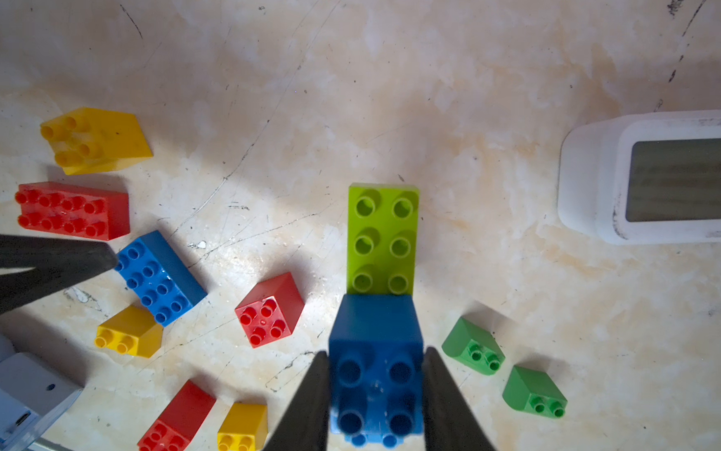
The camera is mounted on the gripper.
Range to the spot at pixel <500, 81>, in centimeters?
Approximately 19 centimeters.

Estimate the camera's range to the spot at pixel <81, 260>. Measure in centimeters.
12 centimeters.

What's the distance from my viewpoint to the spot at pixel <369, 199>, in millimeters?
It's 119 millimeters away.

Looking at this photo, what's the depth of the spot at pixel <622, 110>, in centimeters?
About 20 centimeters from the camera.

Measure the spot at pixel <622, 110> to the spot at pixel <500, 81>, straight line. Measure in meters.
They're about 0.09 meters apart.

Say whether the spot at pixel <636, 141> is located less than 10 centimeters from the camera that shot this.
no

